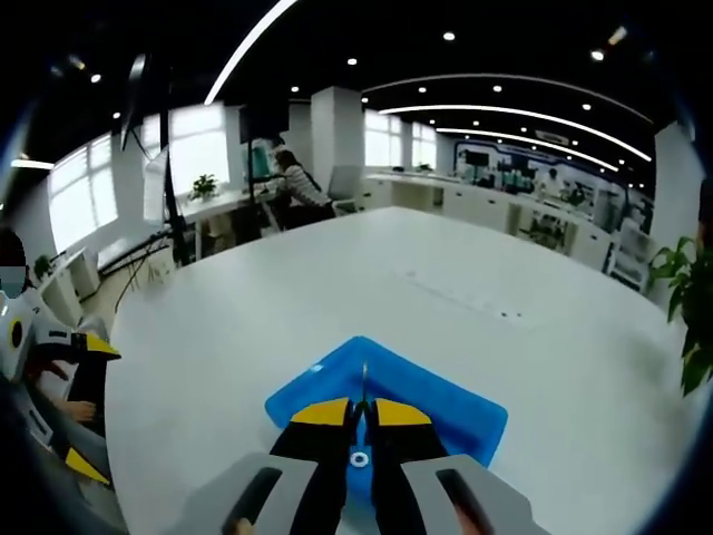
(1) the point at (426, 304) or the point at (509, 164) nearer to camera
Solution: the point at (426, 304)
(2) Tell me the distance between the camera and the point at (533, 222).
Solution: 318.4 centimeters
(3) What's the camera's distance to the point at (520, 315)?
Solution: 33.1 centimeters
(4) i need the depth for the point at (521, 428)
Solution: 16.7 centimeters
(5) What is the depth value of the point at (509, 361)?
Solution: 25.1 centimeters
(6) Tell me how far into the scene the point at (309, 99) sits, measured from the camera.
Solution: 359.6 centimeters
